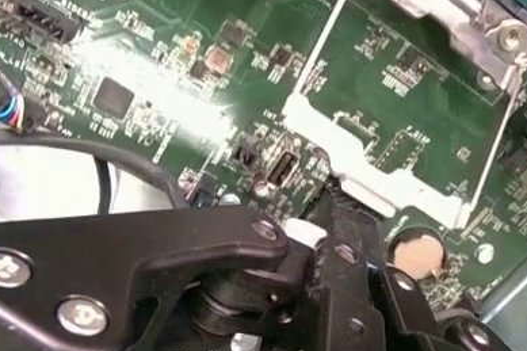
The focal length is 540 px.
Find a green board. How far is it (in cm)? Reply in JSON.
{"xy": [160, 12], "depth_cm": 16.4}
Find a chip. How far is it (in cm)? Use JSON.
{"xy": [114, 98], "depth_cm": 17.7}
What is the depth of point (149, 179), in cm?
18.1
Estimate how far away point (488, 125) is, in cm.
18.5
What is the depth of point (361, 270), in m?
0.12
